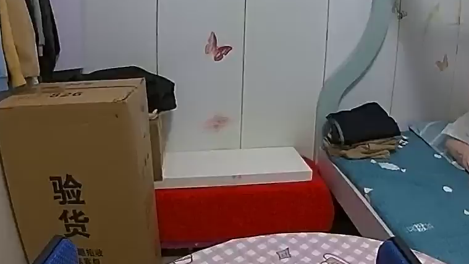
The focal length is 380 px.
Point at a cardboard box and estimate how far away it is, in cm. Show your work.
Position in the image: (159, 154)
Edge pixels: (157, 111), (160, 180)
Apparent size = √((160 − 157)² + (180 − 111)²) = 69 px
Real size ≈ 27.8 cm
Depth = focal length × real size ÷ apparent size = 380 × 27.8 ÷ 69 = 153.1 cm
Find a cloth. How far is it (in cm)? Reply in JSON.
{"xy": [362, 123], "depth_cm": 164.1}
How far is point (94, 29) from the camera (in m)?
1.62
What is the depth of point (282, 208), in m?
1.57
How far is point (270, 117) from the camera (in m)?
1.85
